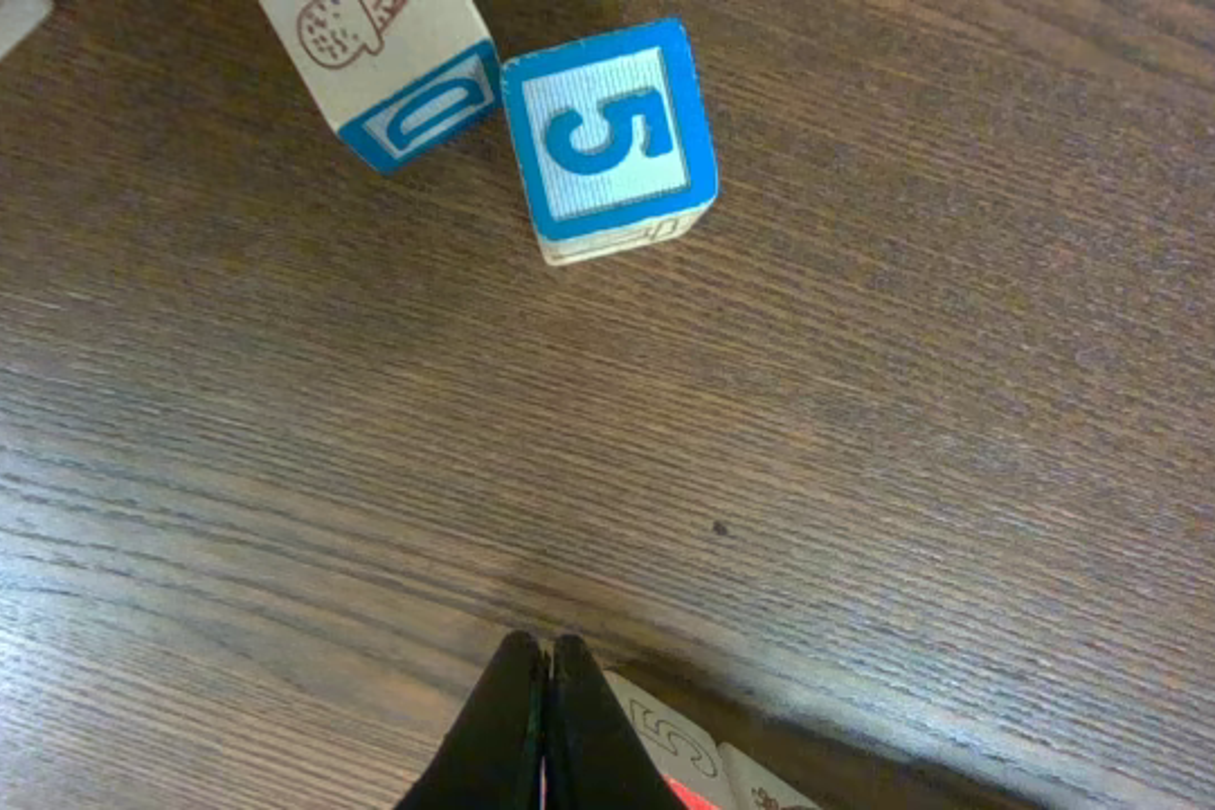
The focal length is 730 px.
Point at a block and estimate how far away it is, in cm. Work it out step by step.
Pixel: (599, 93)
Endpoints: (521, 165), (707, 120)
Apparent size = √((707 - 521)² + (165 - 120)²) = 191 px
Real size ≈ 3.1 cm
Distance = focal length × real size / apparent size = 730 × 3.1 / 191 = 11.8 cm
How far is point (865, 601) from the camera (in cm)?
15.1
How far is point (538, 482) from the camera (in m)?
0.153
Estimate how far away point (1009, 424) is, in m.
0.147
